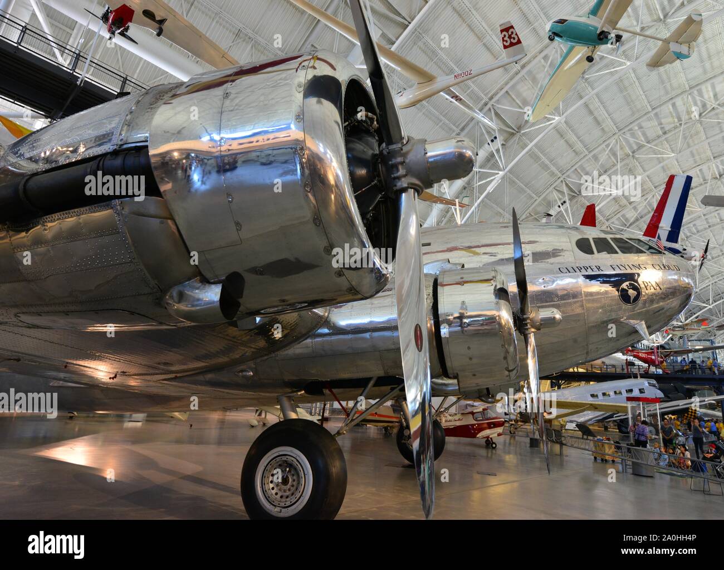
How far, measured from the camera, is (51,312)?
331 centimetres

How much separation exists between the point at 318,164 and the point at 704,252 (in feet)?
69.2

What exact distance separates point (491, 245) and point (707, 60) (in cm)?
2677

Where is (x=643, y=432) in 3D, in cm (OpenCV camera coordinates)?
(771, 403, 1277)

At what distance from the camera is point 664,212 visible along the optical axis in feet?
58.0

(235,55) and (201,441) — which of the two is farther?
(235,55)

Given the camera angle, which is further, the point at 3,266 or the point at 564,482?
the point at 564,482

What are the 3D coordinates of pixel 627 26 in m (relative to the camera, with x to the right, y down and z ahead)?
(12.48, -12.13, 21.88)

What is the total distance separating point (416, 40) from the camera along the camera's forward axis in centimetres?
1900

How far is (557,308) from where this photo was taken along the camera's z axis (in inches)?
236

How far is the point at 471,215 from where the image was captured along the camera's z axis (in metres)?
27.3

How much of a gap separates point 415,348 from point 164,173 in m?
1.78

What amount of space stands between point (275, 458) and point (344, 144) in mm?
3220

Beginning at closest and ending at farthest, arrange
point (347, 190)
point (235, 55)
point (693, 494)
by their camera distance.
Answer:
point (347, 190) → point (693, 494) → point (235, 55)

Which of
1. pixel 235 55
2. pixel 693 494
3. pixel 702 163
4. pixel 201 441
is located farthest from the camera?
pixel 702 163

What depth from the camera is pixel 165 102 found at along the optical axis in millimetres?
2898

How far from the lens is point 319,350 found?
183 inches

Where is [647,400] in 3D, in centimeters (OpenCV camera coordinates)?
(1248, 505, 2033)

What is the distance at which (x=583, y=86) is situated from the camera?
961 inches

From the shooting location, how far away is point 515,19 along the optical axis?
1994 cm

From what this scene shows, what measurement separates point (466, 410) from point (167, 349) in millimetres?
16439

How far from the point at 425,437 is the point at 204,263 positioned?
1628 mm
